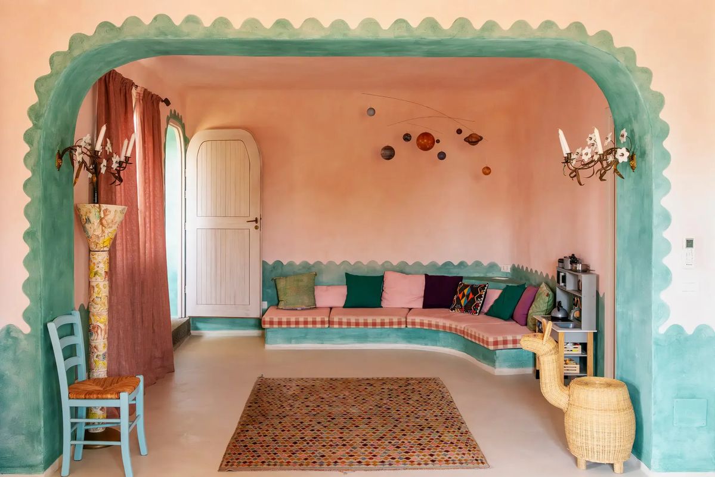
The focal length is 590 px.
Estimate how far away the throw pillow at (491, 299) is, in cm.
686.3
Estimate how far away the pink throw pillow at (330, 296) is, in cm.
734.0
